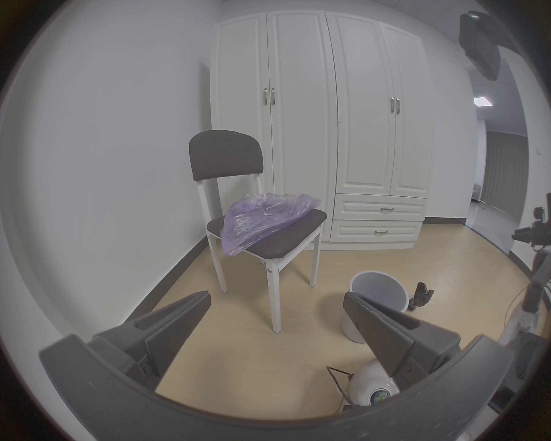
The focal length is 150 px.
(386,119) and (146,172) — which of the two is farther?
(386,119)

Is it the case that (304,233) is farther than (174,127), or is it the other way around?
(174,127)

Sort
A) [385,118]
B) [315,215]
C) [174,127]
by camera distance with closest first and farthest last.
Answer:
[315,215] → [385,118] → [174,127]

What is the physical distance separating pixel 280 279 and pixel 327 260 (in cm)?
37.0

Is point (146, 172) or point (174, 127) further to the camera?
point (174, 127)

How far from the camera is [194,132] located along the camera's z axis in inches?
37.63

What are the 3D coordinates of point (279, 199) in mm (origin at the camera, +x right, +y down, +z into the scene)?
(19, -90, 617)

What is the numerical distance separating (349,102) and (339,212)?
0.71m

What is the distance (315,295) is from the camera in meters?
0.72

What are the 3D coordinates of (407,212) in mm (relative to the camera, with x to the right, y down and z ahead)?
(981, -67, 877)

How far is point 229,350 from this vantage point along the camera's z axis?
464 mm

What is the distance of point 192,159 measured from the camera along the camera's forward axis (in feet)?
1.60

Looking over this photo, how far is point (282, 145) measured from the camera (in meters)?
0.84

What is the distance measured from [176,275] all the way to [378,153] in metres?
1.51

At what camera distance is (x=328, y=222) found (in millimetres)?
1003

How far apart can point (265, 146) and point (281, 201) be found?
0.46m

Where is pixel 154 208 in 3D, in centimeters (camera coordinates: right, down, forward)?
(-66.7, -7.0, 68.2)

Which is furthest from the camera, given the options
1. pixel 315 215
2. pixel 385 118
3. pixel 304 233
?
pixel 385 118

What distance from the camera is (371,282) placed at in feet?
1.75

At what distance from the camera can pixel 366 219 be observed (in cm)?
94.9

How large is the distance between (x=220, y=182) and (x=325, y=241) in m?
0.86

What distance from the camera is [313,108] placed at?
0.73m

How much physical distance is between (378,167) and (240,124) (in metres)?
0.91
